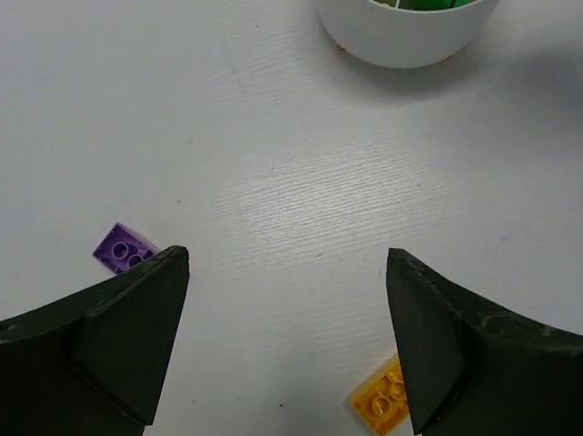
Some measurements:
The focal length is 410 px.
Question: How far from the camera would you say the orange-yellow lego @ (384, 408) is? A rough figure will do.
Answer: 29 centimetres.

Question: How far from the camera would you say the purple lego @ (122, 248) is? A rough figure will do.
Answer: 32 centimetres.

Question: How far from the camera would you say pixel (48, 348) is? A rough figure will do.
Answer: 7 centimetres.

